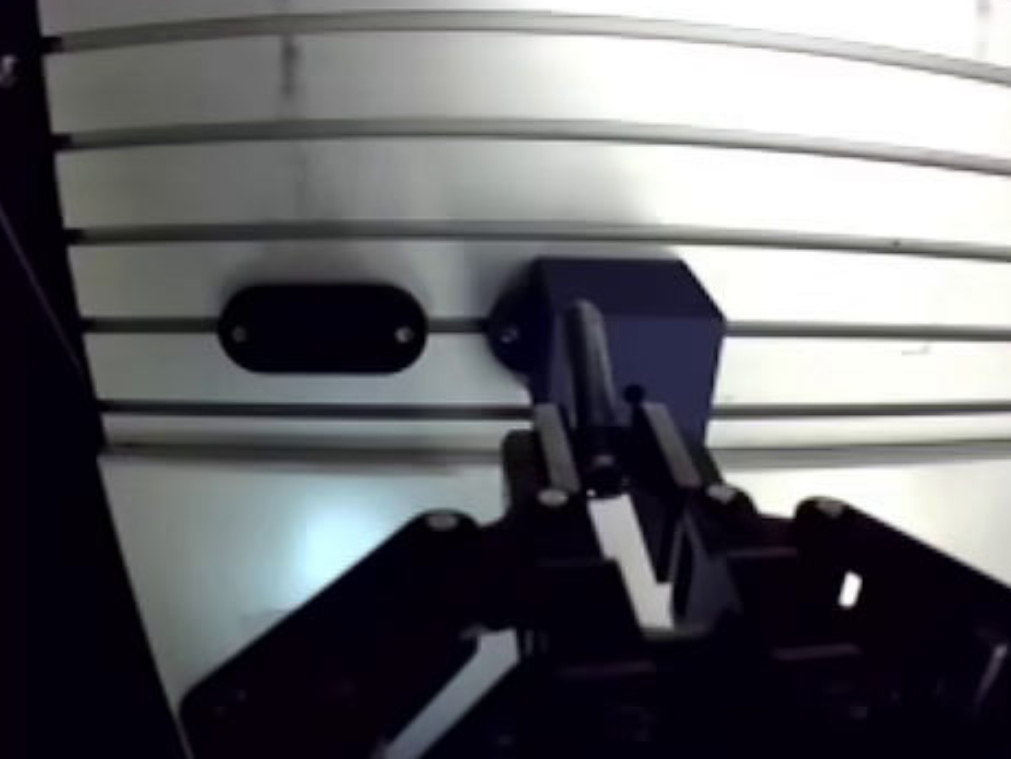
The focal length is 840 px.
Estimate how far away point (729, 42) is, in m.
0.356
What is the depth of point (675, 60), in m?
0.357
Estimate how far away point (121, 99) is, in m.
0.366
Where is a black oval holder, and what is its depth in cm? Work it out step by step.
Pixel: (294, 329)
Edges: (217, 329), (427, 329)
Apparent size = 427 - 217 = 210 px
Physical size: about 10.5 cm
Distance from the camera = focal length * physical size / apparent size = 840 * 10.5 / 210 = 42.0 cm
